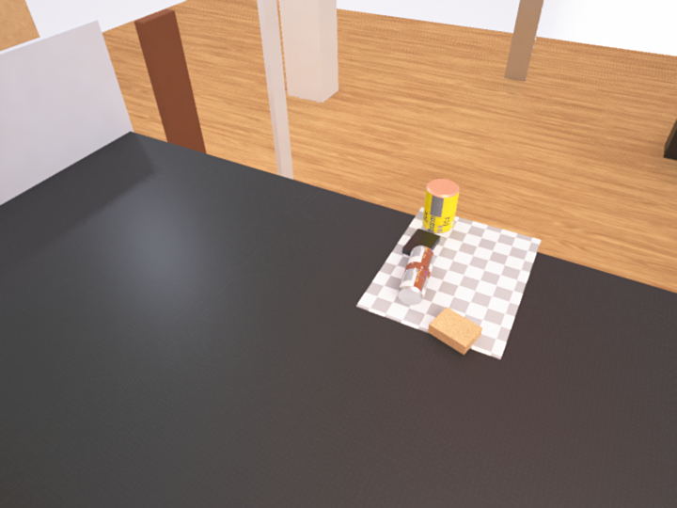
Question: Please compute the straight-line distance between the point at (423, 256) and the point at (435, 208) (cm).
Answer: About 14.7 centimeters

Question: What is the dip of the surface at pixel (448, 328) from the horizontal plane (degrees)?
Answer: About 1°

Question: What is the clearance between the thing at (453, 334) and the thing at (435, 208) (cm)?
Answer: About 25.2 centimeters

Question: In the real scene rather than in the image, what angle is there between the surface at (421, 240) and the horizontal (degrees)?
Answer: About 0°

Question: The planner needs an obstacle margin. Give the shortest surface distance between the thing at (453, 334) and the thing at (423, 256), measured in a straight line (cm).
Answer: About 4.5 centimeters

